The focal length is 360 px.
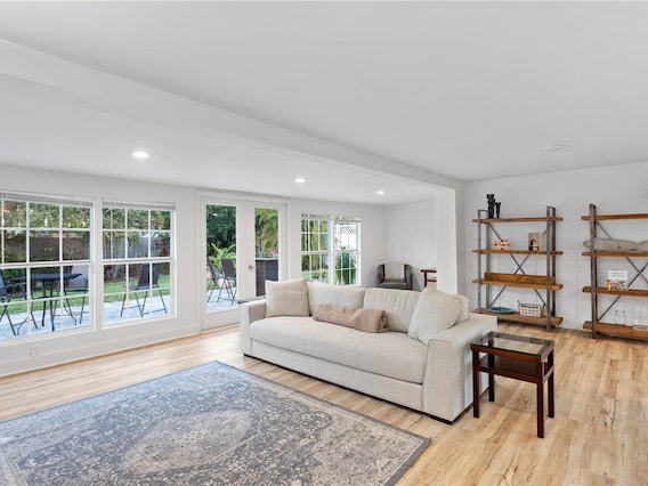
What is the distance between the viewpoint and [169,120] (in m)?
2.21

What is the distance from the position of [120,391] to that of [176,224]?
2463 mm

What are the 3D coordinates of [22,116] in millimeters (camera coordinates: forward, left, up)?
(2447, 1971, 825)

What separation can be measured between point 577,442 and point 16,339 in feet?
17.1

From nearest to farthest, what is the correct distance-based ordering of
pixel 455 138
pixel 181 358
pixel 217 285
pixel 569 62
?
pixel 569 62 → pixel 455 138 → pixel 181 358 → pixel 217 285

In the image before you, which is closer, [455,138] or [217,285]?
[455,138]

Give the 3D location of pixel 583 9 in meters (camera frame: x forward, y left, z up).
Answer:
(1.39, -1.02, 0.92)

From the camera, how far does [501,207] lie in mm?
5368

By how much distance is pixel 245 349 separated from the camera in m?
4.18

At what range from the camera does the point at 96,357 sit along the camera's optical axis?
4.35 m

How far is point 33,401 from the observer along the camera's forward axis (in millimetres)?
3213

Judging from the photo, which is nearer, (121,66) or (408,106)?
(121,66)

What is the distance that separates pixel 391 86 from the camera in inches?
82.6

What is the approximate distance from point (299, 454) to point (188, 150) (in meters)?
2.60

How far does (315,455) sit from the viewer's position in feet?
7.37

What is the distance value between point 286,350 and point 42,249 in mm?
2985

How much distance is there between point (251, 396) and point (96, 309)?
2576 millimetres

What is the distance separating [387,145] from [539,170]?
262 centimetres

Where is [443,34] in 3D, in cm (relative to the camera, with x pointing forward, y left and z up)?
(157, -52, 91)

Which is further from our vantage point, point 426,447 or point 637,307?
point 637,307

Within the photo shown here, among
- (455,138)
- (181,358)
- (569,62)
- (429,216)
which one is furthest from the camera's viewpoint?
(429,216)

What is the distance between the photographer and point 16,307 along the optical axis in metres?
4.04

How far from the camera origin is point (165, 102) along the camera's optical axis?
2.17 metres
